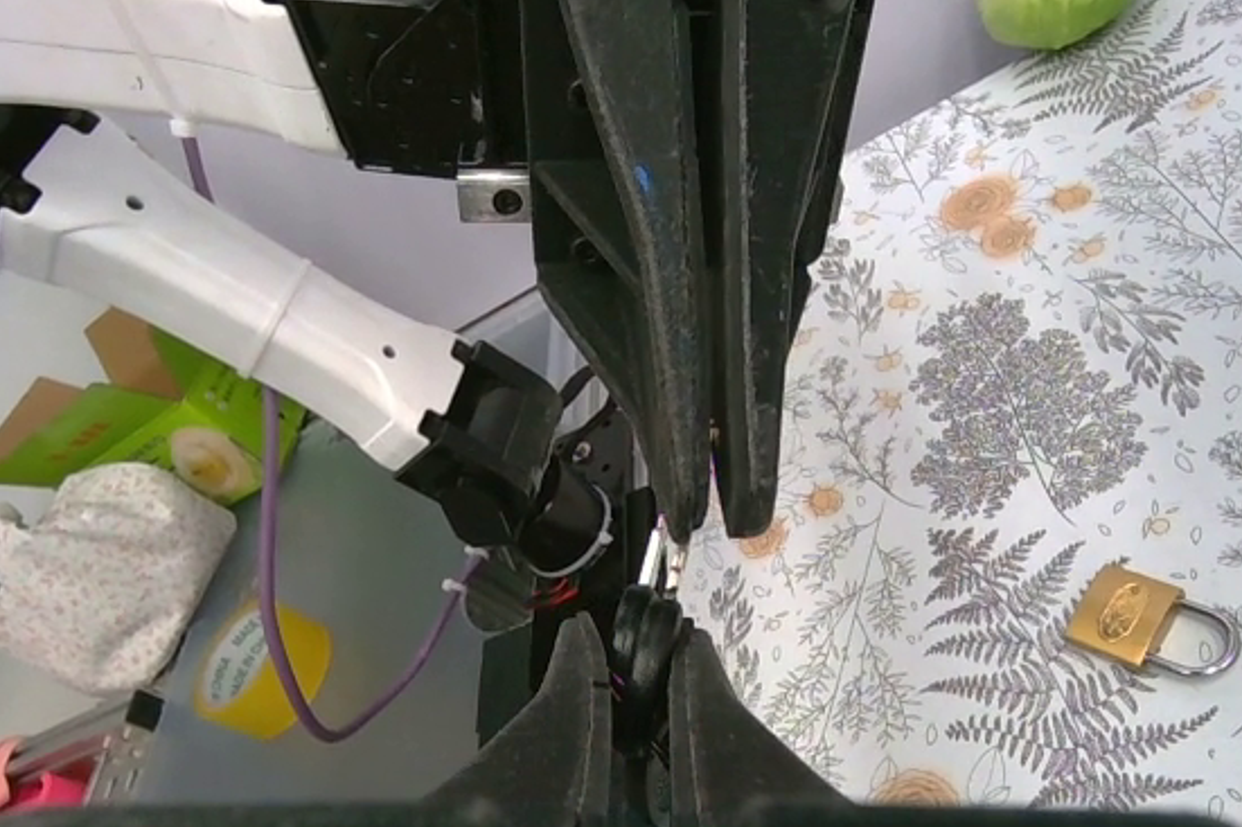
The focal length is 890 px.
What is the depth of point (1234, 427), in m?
0.373
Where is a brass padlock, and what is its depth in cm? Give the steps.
Position in the image: (1125, 609)
Opposite edges: (1143, 665), (1176, 586)
Apparent span = √((1176 - 1143)² + (665 - 586)²) = 86 px
Real span ≈ 3.4 cm
Depth = focal length · real span / apparent span = 890 · 3.4 / 86 = 35.2 cm
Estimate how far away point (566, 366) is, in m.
0.687
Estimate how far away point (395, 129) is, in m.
0.259
